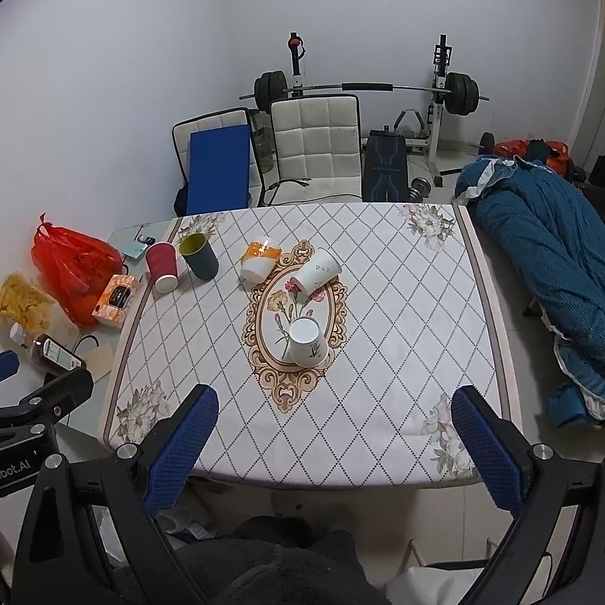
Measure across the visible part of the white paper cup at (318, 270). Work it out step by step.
Actual span ~ 9.6 cm
Opposite edges: (300, 289), (334, 256)
Span in pixels = sqrt((334 - 300)**2 + (289 - 256)**2) = 47 px
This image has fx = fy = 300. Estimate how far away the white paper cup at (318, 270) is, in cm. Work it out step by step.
Distance from the camera = focal length * actual span / span in pixels = 300 * 9.6 / 47 = 61.3 cm
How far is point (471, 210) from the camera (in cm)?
162.6
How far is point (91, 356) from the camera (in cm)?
59.1
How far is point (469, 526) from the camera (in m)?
0.860
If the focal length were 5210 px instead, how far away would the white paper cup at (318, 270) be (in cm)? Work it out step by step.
Distance from the camera = focal length * actual span / span in pixels = 5210 * 9.6 / 47 = 1064.2 cm
